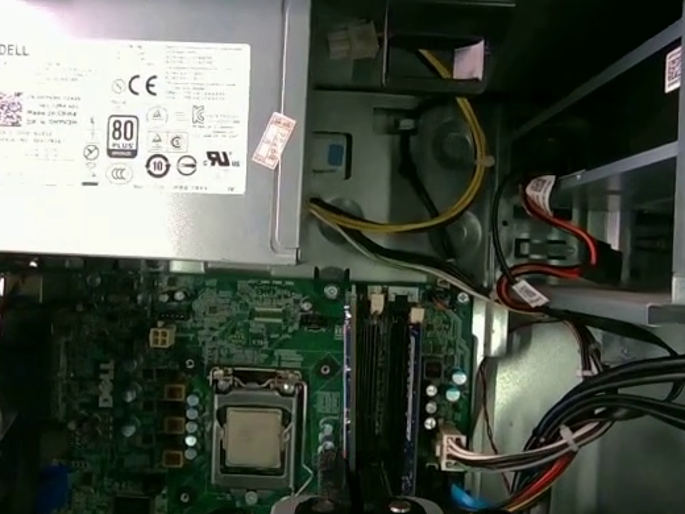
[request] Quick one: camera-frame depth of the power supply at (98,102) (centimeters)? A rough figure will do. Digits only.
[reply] 14
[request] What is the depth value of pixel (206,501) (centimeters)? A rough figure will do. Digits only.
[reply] 28
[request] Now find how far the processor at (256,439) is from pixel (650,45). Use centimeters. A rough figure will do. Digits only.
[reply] 25
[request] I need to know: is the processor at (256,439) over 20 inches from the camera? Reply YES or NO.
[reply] NO
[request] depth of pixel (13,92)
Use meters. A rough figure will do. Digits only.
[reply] 0.14
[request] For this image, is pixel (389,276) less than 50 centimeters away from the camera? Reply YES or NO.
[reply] YES
